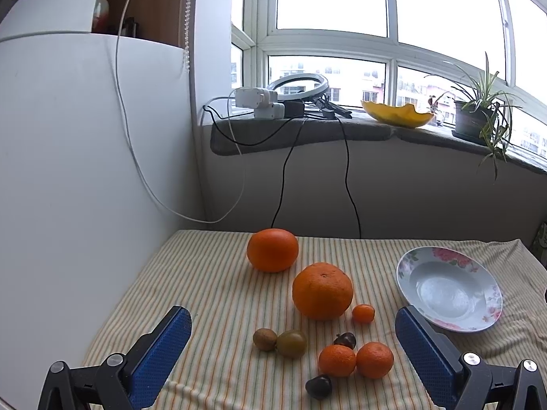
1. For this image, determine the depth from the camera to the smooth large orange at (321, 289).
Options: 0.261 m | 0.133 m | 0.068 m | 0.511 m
0.261 m
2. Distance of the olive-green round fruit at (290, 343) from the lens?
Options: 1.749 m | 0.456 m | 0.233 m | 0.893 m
0.233 m
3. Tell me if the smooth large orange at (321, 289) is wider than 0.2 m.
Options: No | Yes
No
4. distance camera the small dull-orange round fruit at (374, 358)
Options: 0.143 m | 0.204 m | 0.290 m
0.204 m
